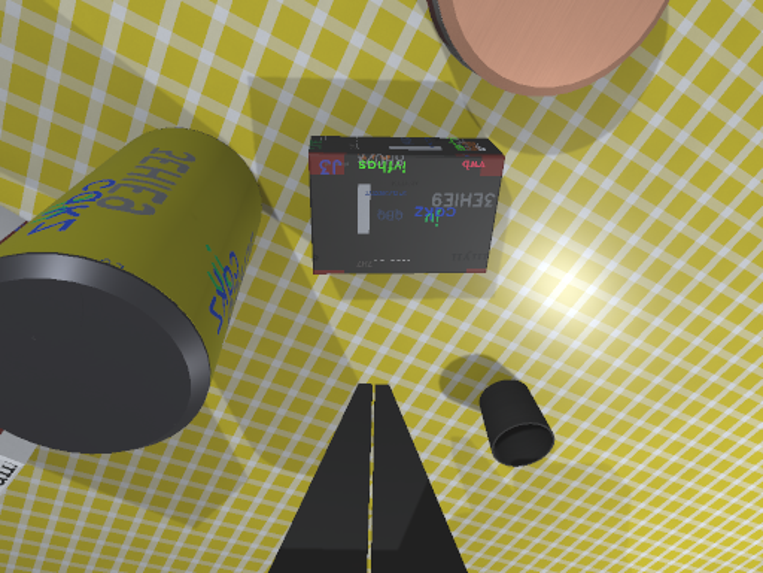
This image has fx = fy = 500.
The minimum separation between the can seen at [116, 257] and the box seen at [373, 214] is 0.9 in.
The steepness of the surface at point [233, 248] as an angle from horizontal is 90 deg.
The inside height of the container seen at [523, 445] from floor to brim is 1.3 in.
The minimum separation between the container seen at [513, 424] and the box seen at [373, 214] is 3.7 in.
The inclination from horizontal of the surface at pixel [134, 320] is 0 deg.
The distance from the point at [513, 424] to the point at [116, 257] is 8.7 in.
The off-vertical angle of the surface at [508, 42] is 90 deg.
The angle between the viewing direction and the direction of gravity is 32 deg.
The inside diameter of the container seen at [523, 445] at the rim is 1.3 in.
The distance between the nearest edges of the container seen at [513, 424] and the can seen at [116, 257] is 6.5 in.
